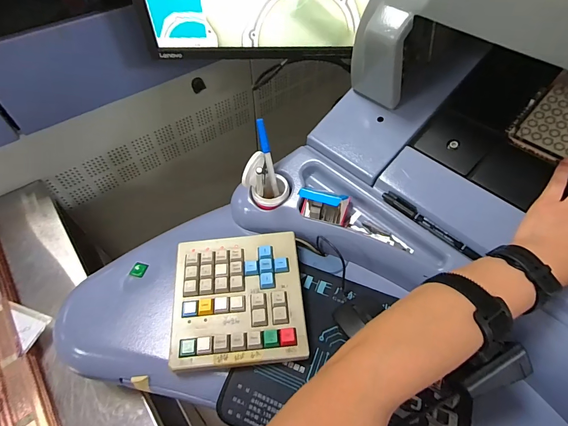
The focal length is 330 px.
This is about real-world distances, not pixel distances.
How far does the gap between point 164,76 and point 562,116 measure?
2.160 ft

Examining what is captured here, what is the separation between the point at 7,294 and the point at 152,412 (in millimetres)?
306

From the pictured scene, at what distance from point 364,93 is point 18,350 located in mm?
619

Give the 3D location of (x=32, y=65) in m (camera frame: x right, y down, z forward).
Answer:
(-0.403, -0.238, 0.525)

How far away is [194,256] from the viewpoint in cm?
42.4

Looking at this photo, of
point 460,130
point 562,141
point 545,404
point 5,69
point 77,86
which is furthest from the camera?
point 77,86

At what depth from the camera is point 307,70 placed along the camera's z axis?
106.5cm

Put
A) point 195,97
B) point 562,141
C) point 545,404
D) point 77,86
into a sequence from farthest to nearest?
point 195,97 → point 77,86 → point 562,141 → point 545,404

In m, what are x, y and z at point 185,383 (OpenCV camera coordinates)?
(-0.116, 0.202, 0.386)

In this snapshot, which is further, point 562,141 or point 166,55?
point 166,55

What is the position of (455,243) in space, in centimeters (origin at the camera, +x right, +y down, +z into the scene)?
(20.2, 3.6, 38.7)

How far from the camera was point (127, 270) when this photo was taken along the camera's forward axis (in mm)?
460

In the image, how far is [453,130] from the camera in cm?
45.0

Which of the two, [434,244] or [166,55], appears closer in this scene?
[434,244]

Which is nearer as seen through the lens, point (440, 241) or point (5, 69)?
point (440, 241)

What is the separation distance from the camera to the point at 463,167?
1.359 feet

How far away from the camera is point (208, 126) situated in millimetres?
915

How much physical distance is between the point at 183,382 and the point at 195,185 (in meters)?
0.719

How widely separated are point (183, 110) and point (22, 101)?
34.1cm

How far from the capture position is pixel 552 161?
382 mm

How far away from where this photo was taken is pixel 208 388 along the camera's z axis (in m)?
0.380

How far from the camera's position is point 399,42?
36.8 centimetres

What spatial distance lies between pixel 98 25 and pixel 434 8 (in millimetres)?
519
